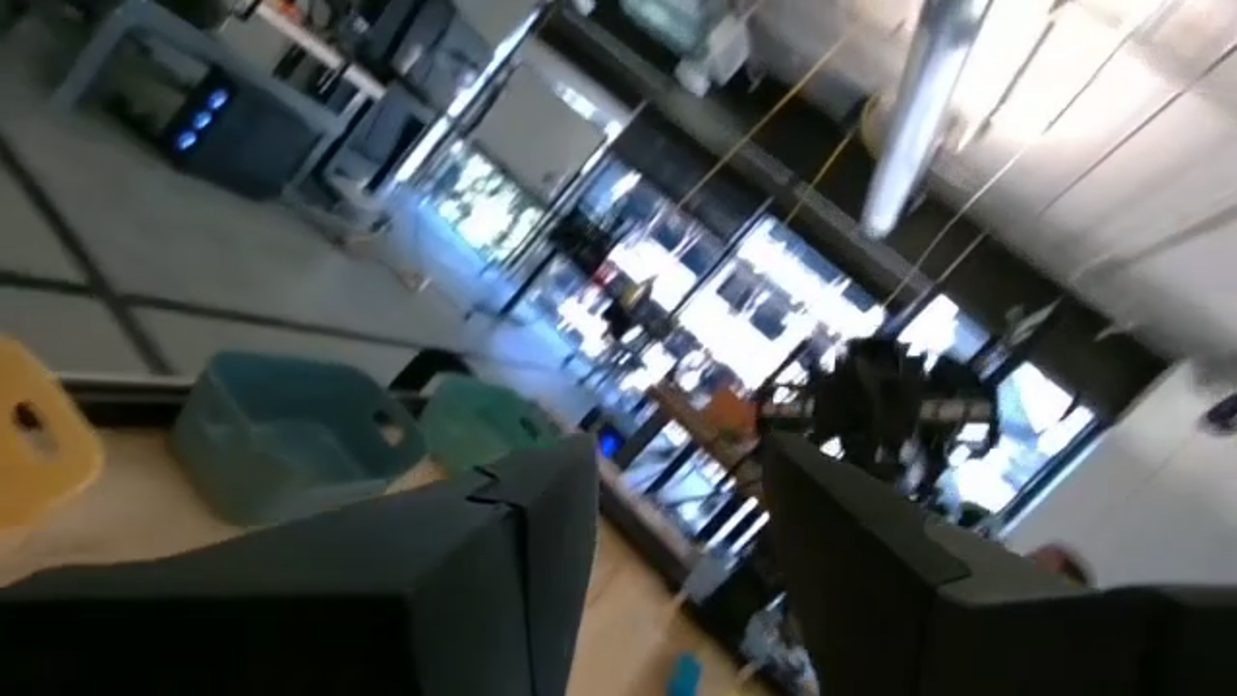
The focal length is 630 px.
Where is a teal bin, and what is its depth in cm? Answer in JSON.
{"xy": [298, 437], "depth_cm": 46.5}
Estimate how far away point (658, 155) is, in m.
4.489
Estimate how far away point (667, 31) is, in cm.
439.0
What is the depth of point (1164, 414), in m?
3.600
